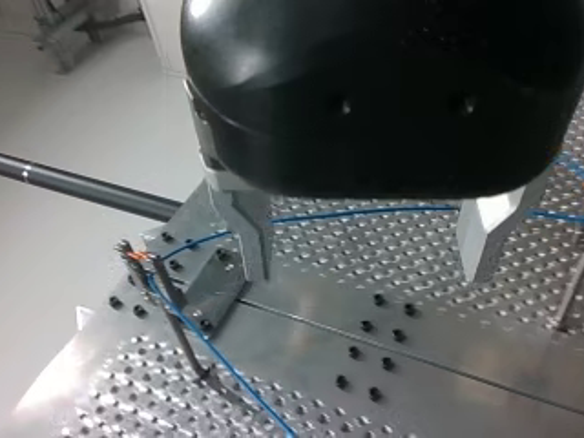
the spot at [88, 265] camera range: 157.6 cm
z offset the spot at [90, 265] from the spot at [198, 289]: 102.5 cm
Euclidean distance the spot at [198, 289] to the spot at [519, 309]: 30.4 cm
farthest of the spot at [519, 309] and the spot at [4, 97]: the spot at [4, 97]
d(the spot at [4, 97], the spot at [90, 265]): 99.5 cm
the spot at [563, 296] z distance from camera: 49.7 cm
